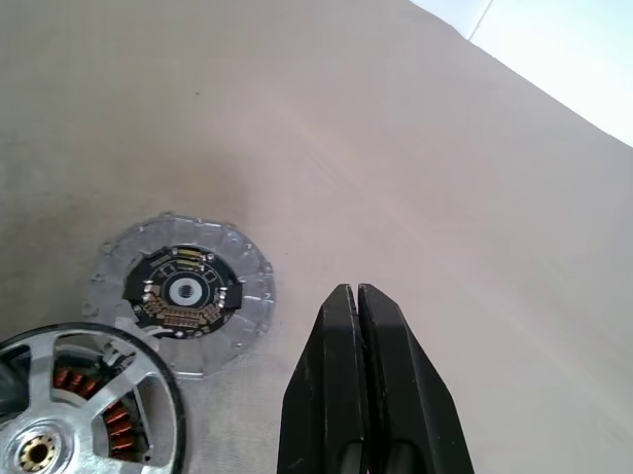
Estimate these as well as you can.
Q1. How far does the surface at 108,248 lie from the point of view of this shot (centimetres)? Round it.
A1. It's about 20 centimetres away.

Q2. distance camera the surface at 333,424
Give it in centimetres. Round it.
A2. The camera is 6 centimetres from the surface at 333,424.

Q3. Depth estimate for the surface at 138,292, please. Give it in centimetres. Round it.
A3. 19 centimetres or so.

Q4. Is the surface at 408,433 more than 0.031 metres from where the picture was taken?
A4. Yes

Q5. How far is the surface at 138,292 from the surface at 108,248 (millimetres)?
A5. roughly 27 millimetres

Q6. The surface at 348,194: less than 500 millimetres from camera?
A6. Yes

